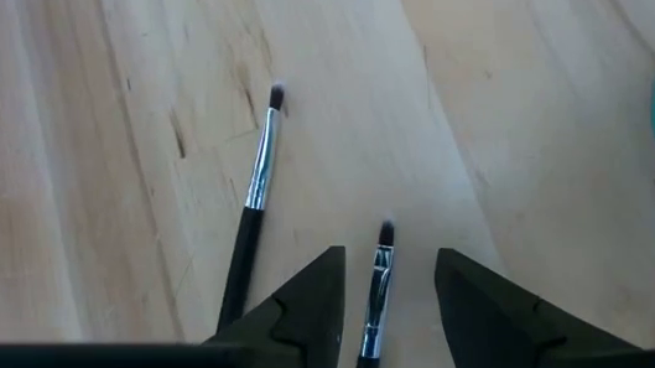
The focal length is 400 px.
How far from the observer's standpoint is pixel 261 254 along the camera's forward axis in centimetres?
12.2

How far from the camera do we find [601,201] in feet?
0.333

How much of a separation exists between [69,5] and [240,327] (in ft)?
0.486

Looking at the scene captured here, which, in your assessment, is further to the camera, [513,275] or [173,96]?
[173,96]

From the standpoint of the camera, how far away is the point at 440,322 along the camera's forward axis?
0.351ft

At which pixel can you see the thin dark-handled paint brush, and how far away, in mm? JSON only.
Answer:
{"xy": [377, 295], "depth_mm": 111}

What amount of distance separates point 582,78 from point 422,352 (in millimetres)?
87

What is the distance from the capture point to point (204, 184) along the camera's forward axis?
0.130 meters

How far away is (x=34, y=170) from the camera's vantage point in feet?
0.482

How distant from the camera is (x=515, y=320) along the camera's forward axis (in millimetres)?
64

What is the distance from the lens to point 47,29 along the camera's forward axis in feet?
0.506

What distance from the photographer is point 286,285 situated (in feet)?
0.262

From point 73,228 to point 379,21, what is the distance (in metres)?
0.121

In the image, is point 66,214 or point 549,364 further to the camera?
point 66,214

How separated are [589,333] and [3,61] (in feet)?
0.656

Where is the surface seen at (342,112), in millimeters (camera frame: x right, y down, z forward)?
(5, -22, 122)

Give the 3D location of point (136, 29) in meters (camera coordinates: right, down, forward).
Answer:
(-0.066, -0.054, 0.145)

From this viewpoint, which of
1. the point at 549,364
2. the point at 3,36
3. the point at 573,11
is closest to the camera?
the point at 549,364
